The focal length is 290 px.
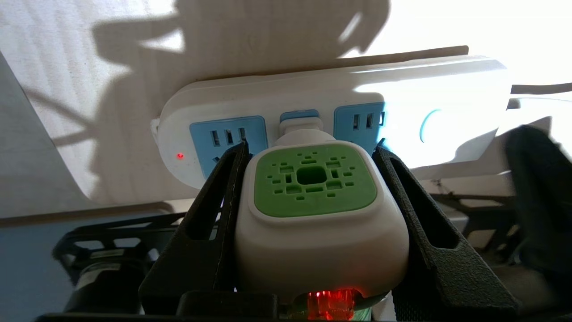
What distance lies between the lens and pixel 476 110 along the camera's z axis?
15.7 centimetres

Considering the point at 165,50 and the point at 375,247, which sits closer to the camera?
the point at 375,247

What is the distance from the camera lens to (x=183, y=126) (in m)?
0.146

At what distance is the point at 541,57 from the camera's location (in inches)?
6.94

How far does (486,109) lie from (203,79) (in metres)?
0.155

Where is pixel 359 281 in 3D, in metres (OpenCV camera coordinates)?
(0.018, 0.029, 0.073)

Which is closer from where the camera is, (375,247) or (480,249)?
(375,247)

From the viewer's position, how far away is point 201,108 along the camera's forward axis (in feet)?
0.468

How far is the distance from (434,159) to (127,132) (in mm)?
179

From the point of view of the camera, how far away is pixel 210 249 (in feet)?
0.244

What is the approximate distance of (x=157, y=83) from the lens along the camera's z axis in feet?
0.518

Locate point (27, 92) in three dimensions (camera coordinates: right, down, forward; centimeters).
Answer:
(-13.5, -3.9, 15.1)

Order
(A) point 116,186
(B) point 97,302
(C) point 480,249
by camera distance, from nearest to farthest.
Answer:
(A) point 116,186, (B) point 97,302, (C) point 480,249

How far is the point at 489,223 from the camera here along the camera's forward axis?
44.0 cm

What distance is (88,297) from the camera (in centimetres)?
35.1

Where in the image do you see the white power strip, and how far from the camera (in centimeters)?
[313,90], 14.3 centimeters

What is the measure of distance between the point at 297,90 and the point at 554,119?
0.638 ft
